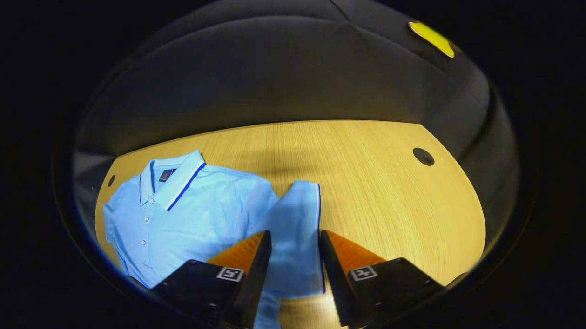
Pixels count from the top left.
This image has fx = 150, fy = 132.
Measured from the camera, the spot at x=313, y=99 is 25.5 centimeters away.
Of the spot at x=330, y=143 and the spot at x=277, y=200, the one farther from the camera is the spot at x=330, y=143.
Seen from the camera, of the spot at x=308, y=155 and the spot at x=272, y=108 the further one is the spot at x=272, y=108.
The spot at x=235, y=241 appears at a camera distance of 13.7 centimeters.
